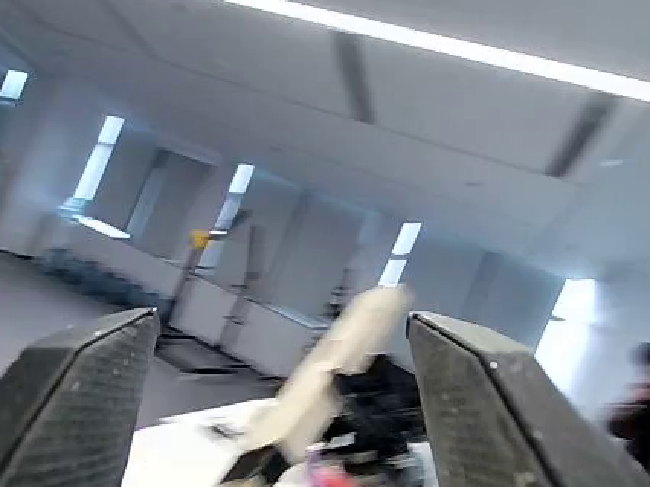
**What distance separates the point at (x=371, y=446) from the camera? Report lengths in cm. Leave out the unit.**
33.5

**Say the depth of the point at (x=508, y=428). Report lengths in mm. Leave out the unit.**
60

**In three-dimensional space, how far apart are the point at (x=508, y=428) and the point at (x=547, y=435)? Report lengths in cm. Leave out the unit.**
0.4

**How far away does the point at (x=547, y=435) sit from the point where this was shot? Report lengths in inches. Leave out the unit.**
2.3

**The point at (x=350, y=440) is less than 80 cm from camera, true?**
Yes.

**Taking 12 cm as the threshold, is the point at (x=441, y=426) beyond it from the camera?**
No.

